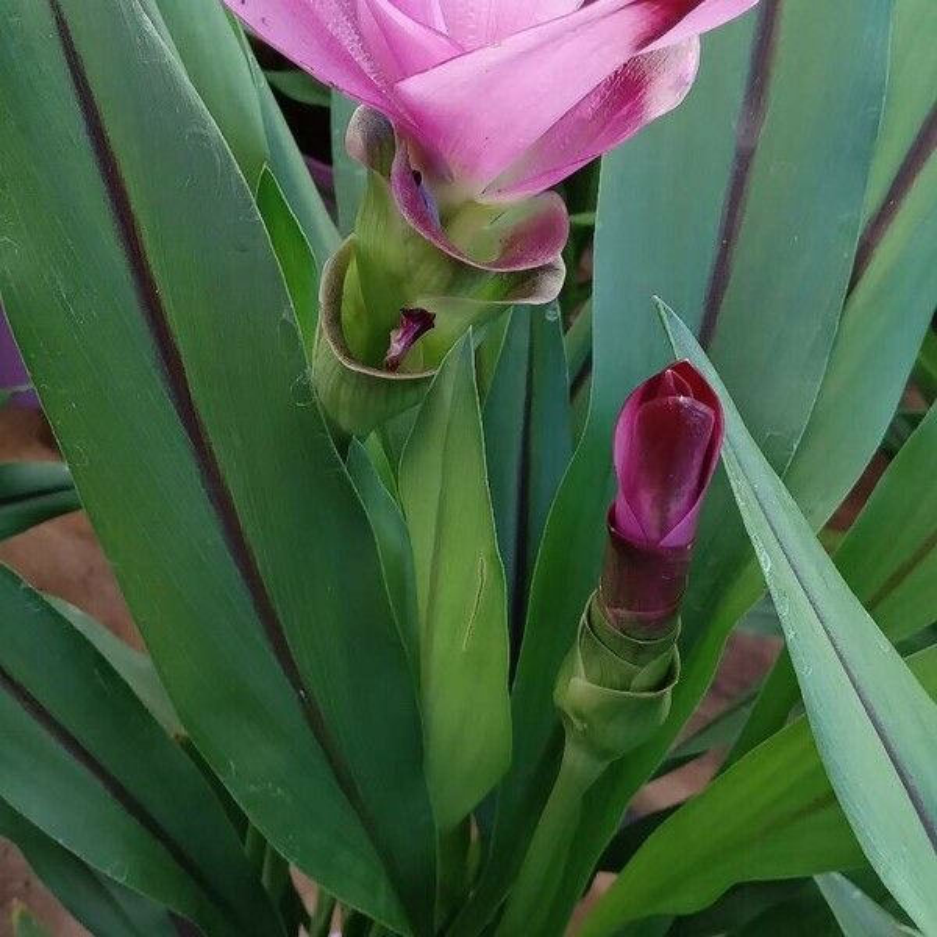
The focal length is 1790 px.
Longest dimension, the green leaf located at (x=456, y=594) vs the magenta flower bud located at (x=659, y=495): which is greater? Return JSON.

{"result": "green leaf"}

how far is the green bud sheath located at (x=595, y=739) from the magenta flower bud located at (x=659, y=495) in real life
Report lengths in centimetres. Return JSON.

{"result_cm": 11}

How far is the green bud sheath located at (x=595, y=739) from me, looking through this camera? Report lengths in centimetres. Return JSON.

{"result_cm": 55}

